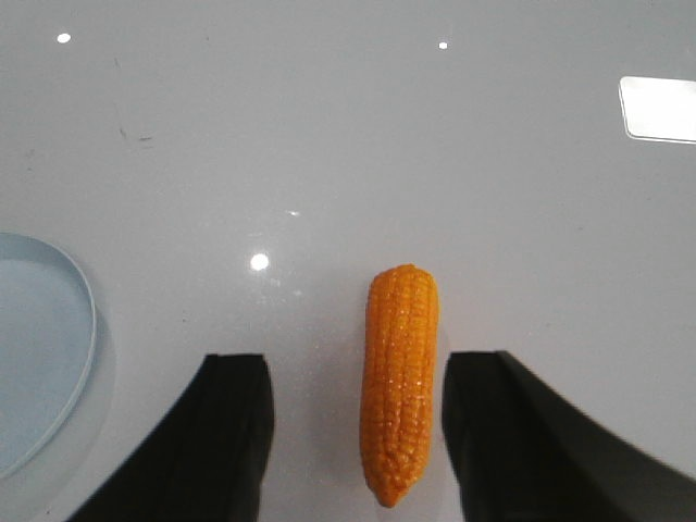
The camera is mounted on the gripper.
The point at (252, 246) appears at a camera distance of 388 mm.
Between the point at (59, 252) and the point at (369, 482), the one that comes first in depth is the point at (369, 482).
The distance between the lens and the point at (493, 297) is 361 mm.
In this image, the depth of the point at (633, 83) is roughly 467 mm.
